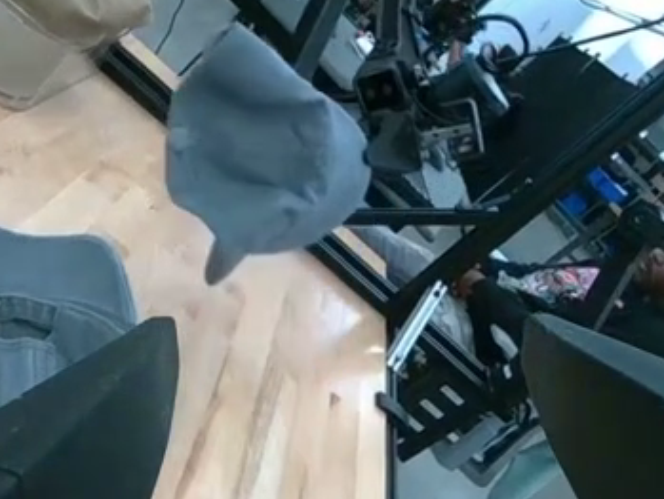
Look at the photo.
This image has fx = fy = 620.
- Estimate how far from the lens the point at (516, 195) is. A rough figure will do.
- approx. 881 mm
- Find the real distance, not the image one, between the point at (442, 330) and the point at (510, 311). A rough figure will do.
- approx. 655 mm
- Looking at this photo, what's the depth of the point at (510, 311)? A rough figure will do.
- approx. 1653 mm
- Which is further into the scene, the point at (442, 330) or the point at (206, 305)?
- the point at (442, 330)
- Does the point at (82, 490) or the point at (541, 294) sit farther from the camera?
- the point at (541, 294)
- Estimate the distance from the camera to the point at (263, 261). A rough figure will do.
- approx. 818 mm
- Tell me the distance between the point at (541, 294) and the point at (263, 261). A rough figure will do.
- approx. 1159 mm
